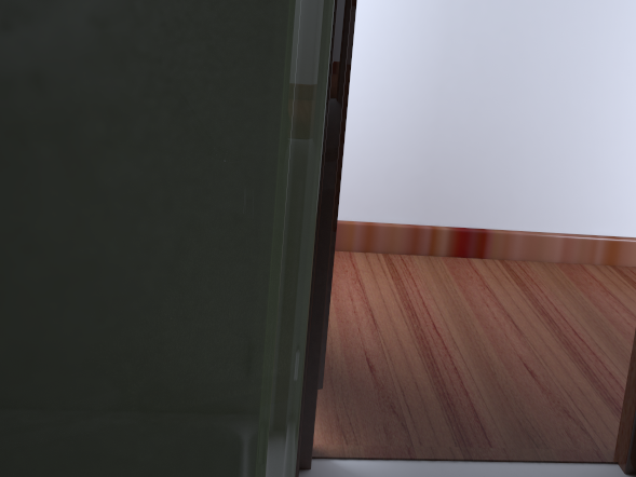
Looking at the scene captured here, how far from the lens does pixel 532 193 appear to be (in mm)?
3451

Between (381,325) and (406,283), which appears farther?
(406,283)

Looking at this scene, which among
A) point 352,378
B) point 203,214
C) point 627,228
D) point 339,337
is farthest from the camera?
point 627,228

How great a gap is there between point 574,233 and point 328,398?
156 cm

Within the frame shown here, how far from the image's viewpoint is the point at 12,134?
0.96 m

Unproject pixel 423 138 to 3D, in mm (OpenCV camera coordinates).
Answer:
(375, -354, 3365)

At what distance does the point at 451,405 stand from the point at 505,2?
1558 mm

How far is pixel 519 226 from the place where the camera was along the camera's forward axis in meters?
3.48

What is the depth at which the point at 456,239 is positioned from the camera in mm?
3456

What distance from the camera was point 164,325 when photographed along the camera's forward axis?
103 cm

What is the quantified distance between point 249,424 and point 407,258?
240cm

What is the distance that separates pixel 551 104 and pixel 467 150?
345 mm

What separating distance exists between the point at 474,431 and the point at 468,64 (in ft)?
5.00

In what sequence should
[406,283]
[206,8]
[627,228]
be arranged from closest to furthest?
[206,8], [406,283], [627,228]

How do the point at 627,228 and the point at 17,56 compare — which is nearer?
the point at 17,56

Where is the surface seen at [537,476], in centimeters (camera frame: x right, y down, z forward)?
(47, 51, 204)

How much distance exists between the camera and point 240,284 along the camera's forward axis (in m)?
1.02

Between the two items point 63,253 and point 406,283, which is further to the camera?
point 406,283

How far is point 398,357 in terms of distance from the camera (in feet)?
8.46

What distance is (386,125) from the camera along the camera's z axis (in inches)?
132

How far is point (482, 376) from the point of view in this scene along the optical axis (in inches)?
98.5

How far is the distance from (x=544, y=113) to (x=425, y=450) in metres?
1.65

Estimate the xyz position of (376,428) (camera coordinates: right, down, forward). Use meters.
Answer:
(0.13, 0.43, 2.19)
